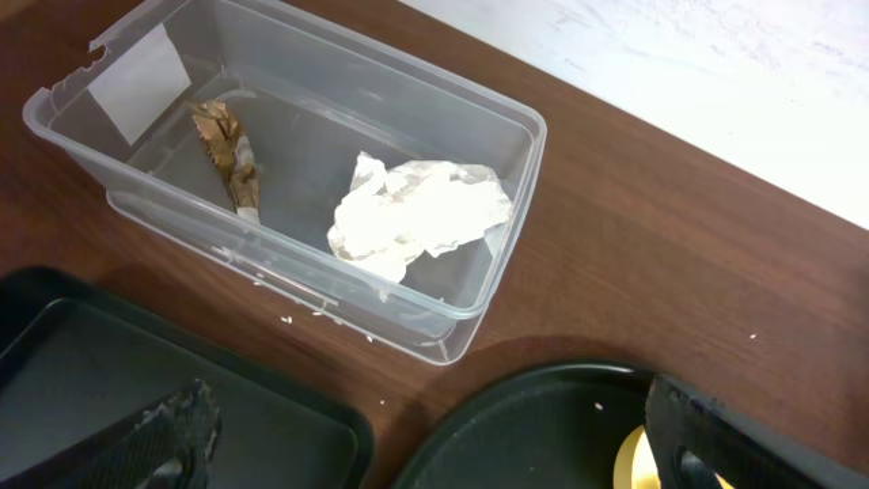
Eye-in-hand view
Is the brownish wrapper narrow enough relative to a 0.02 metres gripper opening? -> No.
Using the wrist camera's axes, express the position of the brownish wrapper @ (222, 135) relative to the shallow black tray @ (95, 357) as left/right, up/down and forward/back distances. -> Right 0.052 metres, then up 0.177 metres, then forward 0.078 metres.
